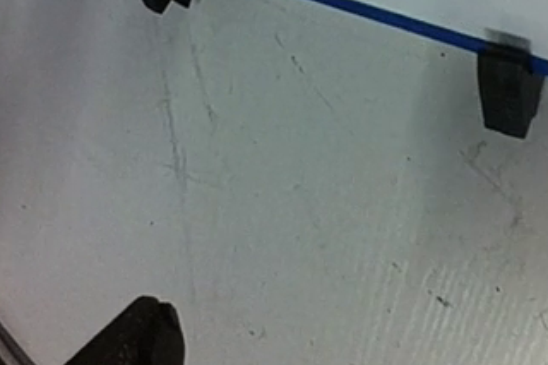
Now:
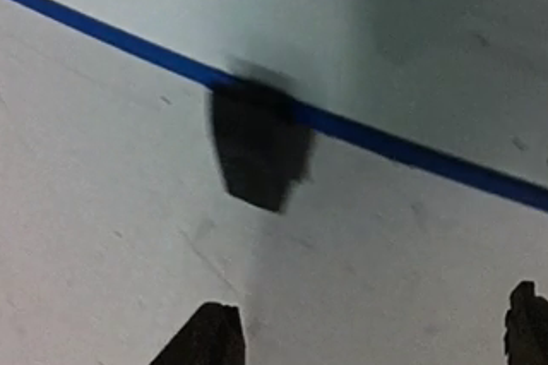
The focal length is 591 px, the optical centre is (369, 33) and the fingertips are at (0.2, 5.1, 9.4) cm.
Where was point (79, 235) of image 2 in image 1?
[376, 165]
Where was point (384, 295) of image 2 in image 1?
out of view
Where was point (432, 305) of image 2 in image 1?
out of view
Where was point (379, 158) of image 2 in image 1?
out of view
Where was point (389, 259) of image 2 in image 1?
out of view
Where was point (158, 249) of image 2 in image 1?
[442, 167]
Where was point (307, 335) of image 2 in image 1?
out of view
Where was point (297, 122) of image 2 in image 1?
[535, 71]
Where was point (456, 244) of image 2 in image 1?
out of view
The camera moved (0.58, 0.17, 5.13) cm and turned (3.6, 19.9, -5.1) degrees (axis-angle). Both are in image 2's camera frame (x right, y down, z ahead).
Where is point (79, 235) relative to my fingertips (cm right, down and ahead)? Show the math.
In image 1: (376, 165)
Lens distortion: too large to triangulate
Estimated depth ≈ 13.7 cm
Right of the camera ≈ -7.7 cm
Down from the camera ≈ 5.3 cm
From the fingertips = (right, down, depth) - fingertips = (-7.7, 5.3, 13.7) - (0.2, 5.1, 9.4) = (-7.9, 0.2, 4.3) cm
Between the fingers? no
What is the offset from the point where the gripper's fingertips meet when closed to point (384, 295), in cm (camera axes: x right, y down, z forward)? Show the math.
In image 1: out of view, so can't triangulate
Estimated depth ≈ 12.3 cm
Right of the camera ≈ 0.3 cm
Down from the camera ≈ 5.8 cm
From the fingertips = (right, down, depth) - fingertips = (0.3, 5.8, 12.3) - (0.2, 5.1, 9.4) = (0.1, 0.7, 2.9) cm
Between the fingers? no
